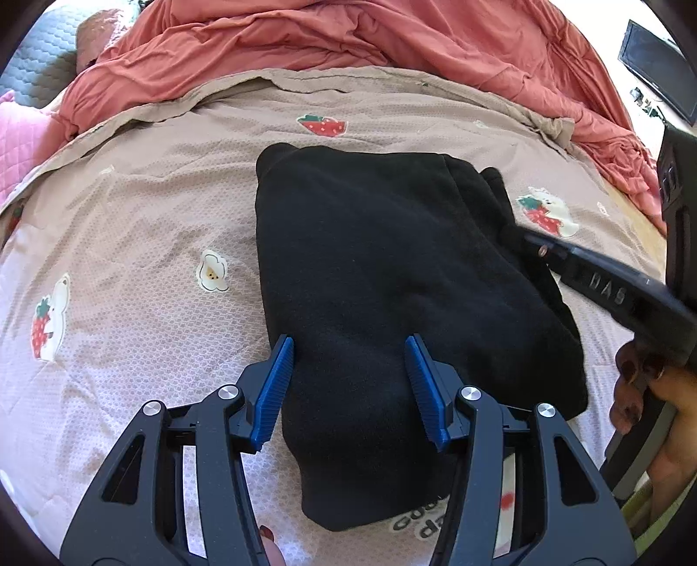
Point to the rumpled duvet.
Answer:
[348, 39]

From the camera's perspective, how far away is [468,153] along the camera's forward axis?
0.297 metres

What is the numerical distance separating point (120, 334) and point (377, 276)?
0.194 meters

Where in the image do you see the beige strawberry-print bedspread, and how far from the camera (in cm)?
[130,243], 18.8 cm

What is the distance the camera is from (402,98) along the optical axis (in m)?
0.341

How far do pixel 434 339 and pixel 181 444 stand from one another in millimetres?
112

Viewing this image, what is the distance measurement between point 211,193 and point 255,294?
0.120 metres

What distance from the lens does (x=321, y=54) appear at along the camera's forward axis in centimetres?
37.0

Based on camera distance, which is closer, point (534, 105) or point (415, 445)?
point (415, 445)

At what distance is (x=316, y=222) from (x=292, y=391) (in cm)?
9.1

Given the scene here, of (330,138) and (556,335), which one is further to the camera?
(330,138)

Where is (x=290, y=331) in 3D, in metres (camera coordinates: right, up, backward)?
(-0.027, -0.025, -0.124)

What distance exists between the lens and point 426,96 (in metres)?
0.350

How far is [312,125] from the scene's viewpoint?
0.909 ft

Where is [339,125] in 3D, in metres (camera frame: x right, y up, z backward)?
(-0.010, 0.181, -0.282)

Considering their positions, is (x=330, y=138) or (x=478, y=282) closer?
(x=478, y=282)

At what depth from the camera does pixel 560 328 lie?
11.7cm

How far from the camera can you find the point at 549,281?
14.9cm

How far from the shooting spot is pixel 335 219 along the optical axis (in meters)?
0.149

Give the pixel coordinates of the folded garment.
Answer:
(392,278)
